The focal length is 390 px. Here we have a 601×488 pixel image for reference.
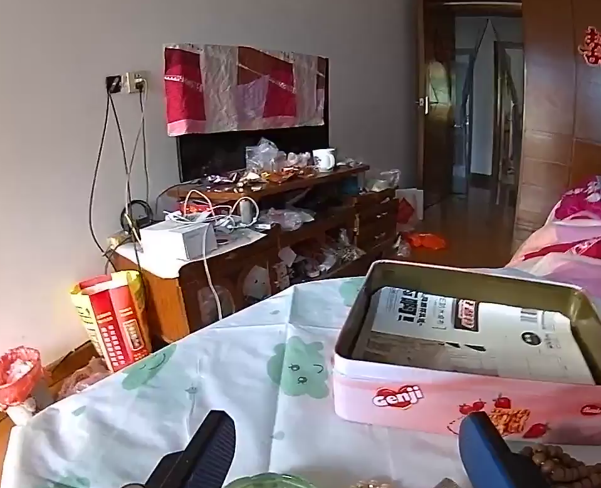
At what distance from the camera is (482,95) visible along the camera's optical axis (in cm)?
356.6

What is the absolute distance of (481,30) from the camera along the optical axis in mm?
3241

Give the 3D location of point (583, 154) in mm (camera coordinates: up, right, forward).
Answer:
(788, 2060, 2267)

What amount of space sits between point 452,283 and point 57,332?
1374 millimetres

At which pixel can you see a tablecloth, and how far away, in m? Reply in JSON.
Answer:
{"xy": [278, 359], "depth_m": 0.282}

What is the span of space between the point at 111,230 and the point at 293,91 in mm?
1008

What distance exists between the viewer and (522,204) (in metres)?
2.731

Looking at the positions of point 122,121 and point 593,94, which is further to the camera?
point 593,94

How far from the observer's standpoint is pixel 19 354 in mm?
978

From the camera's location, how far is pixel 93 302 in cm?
112.0

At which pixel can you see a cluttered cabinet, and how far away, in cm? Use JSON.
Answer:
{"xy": [273, 233], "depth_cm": 137.3}

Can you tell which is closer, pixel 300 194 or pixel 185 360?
pixel 185 360

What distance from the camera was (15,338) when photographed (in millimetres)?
1065

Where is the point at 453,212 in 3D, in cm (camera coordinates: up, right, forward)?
(31.1, 133.3, 321.4)

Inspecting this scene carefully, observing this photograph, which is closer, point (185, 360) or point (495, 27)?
point (185, 360)

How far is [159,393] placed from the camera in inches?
9.65

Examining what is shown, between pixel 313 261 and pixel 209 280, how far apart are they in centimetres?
64.1

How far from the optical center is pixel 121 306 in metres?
1.165

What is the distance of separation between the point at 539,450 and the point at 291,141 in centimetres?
173.8

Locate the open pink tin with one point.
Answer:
[479, 403]
